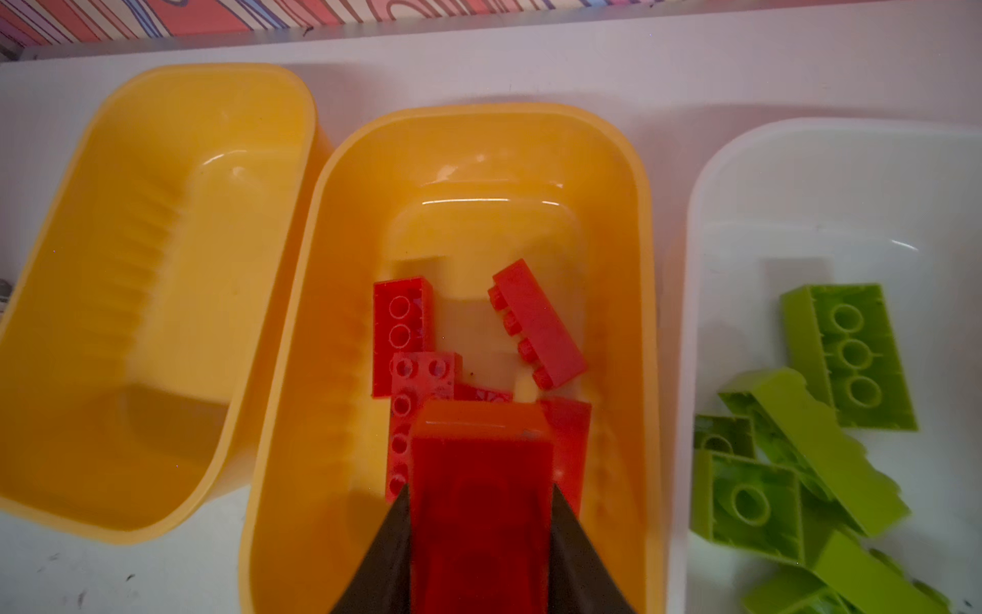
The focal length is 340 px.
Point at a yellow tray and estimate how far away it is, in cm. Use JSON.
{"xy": [141, 327], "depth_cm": 24.9}
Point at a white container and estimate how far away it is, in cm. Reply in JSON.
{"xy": [826, 201], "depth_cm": 17.8}
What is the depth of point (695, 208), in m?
0.144
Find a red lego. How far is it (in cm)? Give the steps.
Position in the image: (547, 346)
Endpoints: (501, 271), (567, 382)
Span in the image = sqrt((567 - 501)^2 + (382 - 271)^2) = 129 px
Real span: about 6.3 cm
Distance = focal length * real span / span in the image = 340 * 6.3 / 129 = 16.6 cm
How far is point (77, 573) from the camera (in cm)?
22.2
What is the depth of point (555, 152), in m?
0.187
